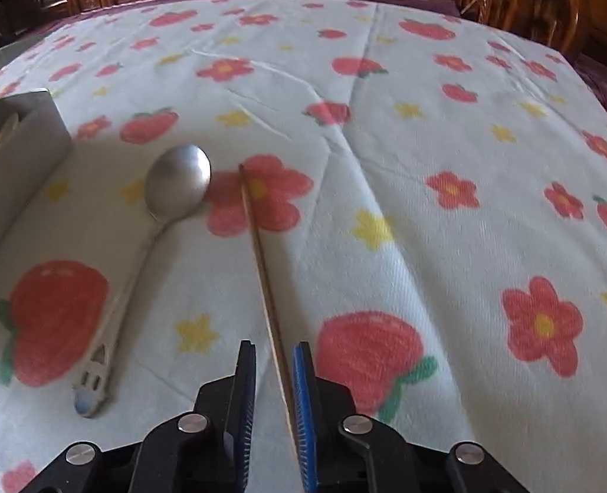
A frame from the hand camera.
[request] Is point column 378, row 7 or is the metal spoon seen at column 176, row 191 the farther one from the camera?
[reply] Point column 378, row 7.
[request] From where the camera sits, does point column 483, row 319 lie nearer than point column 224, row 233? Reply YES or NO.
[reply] YES.
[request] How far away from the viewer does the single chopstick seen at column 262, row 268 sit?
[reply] 17 centimeters.
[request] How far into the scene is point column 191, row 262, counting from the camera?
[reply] 18 centimeters.
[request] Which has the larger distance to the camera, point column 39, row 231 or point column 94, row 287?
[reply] Point column 39, row 231.
